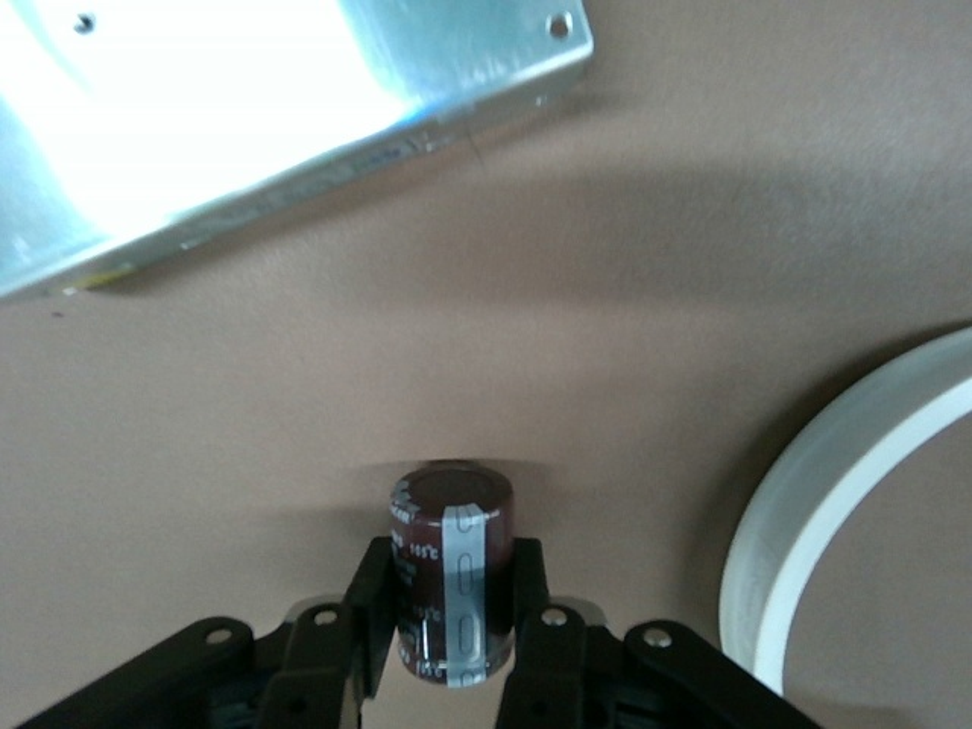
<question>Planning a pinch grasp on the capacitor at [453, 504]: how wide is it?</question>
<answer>2.7 centimetres</answer>
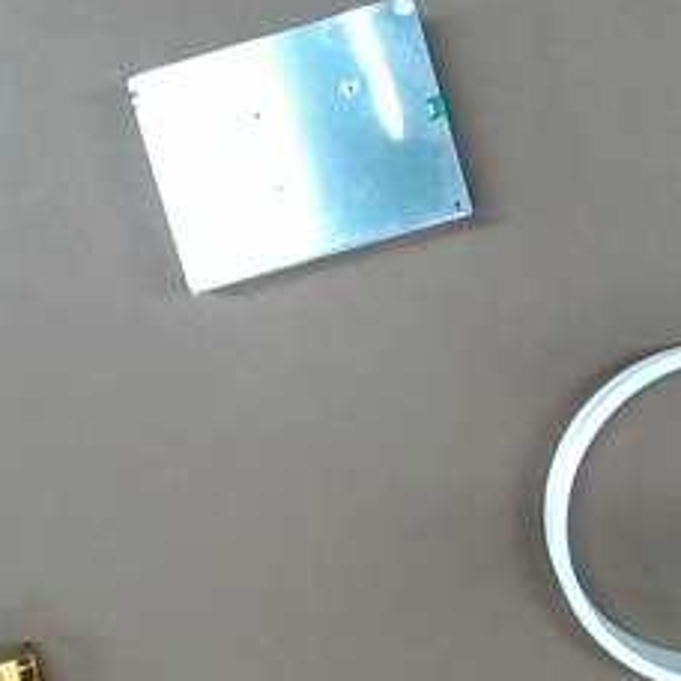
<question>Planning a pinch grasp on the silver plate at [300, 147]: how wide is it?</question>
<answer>12.9 centimetres</answer>
